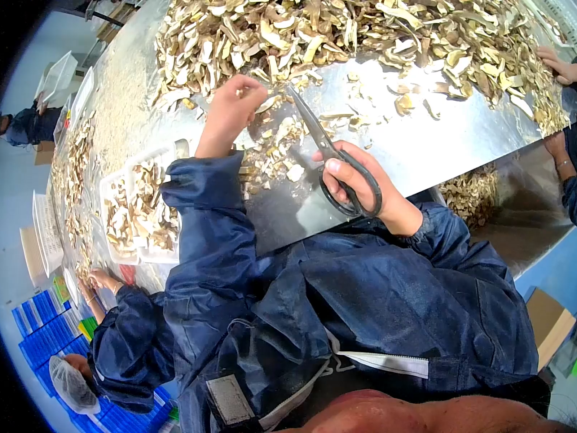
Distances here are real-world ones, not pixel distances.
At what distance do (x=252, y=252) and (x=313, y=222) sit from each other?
0.114m

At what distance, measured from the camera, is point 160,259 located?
490 millimetres

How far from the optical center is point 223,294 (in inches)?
11.61

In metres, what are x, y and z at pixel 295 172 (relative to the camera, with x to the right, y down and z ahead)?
(0.010, -0.072, 0.358)

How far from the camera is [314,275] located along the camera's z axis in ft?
0.723

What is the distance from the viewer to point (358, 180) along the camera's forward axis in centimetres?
26.1

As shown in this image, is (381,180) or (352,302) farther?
(381,180)

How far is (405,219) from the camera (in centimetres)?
28.4

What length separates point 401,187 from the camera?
1.059 feet

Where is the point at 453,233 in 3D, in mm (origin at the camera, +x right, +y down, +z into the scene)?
(262, 27, 283)

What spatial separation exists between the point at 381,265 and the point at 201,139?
0.271 metres

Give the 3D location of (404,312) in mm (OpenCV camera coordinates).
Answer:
(99, 86, 162)

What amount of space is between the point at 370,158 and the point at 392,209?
7.6cm

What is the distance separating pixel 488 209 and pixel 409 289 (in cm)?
90.9

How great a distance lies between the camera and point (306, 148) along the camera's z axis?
0.352 metres

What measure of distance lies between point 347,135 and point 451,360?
33.0cm

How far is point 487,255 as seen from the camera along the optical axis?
0.240 metres

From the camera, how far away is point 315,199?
364 millimetres

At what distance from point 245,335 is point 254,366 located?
0.177 ft
